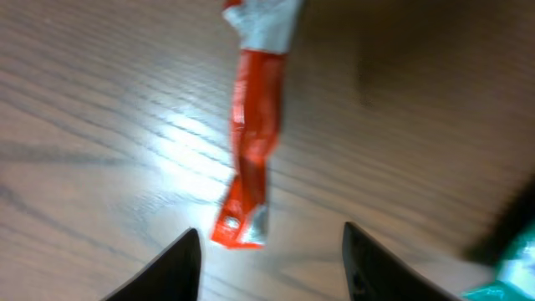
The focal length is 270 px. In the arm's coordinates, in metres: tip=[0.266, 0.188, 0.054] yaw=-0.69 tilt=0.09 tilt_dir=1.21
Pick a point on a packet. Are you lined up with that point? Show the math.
Packet: at (512, 288)
Going straight down, the gripper lands at: (268, 171)
Error right in the image: about 0.136 m
Error up in the image: about -0.058 m
Image right, in the arm's axes = (cos(yaw), sin(yaw)) = (cos(-0.69), sin(-0.69)) = (0.771, -0.637)
Image up, in the arm's axes = (-sin(yaw), cos(yaw)) = (0.637, 0.771)
Move = error right * image right + error up * image up = 0.136 * (0.771, -0.637) + (-0.058) * (0.637, 0.771) = (0.068, -0.131) m
New position = tip + move = (0.266, 0.188) + (0.068, -0.131) = (0.334, 0.057) m
Length of the move = sqrt(0.068^2 + (-0.131)^2) = 0.148 m
Lined up (within 0.02 m)? 0.148 >= 0.02, so no
